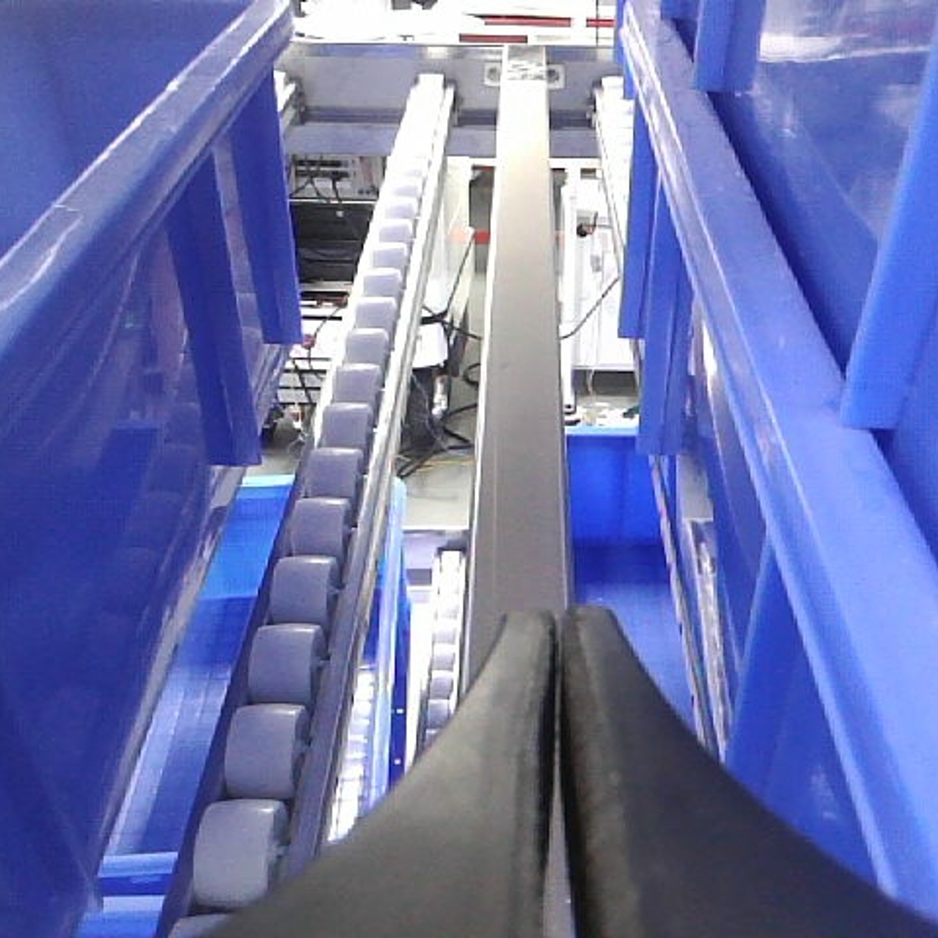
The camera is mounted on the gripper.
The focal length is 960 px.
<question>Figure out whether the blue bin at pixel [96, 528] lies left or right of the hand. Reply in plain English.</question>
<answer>With respect to the fingers, the blue bin at pixel [96, 528] is located on the left.</answer>
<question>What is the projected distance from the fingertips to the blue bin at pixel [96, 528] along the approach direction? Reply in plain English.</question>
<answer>Only counting the approach direction, the blue bin at pixel [96, 528] is forward of the fingertip plane by 14.2 cm.</answer>
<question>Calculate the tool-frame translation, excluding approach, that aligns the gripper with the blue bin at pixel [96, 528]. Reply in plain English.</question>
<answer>To center the blue bin at pixel [96, 528] on the tool axis, the gripper moves 12.5 cm left and 4.9 cm down.</answer>
